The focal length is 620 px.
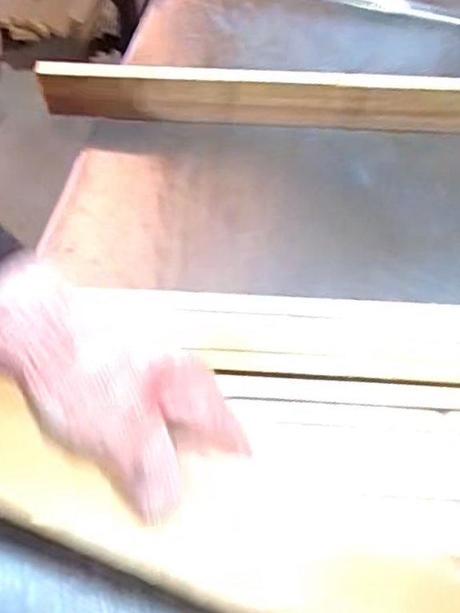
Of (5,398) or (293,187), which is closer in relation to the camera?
(5,398)

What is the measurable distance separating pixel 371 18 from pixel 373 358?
16.95 inches

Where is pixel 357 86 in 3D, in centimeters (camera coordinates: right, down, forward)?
(11.9, -20.6, 56.8)

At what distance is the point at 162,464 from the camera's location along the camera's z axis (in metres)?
0.282

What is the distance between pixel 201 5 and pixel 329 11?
0.145 m

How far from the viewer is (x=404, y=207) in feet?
1.922

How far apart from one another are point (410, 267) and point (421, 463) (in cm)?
19.3

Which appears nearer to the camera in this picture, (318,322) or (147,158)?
(318,322)

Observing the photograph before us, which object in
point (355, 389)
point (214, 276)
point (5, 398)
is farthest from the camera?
point (214, 276)

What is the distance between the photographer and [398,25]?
0.683 metres

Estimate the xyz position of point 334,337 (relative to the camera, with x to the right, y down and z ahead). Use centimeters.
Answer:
(7.8, 2.2, 46.9)

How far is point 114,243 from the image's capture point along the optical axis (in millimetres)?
577

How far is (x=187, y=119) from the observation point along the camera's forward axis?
0.615 metres

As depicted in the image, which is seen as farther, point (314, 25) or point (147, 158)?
point (314, 25)

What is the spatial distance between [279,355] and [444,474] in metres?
0.136

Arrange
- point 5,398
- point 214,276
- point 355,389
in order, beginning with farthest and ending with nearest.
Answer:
point 214,276 → point 355,389 → point 5,398

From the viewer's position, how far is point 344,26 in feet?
2.212

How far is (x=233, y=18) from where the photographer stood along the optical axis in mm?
674

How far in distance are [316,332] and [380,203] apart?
180mm

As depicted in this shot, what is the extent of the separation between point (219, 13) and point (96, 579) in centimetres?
57.3

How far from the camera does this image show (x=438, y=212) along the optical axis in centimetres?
58.4

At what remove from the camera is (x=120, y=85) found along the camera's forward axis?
581mm

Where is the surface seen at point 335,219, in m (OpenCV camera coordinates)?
(0.098, -0.082, 0.576)
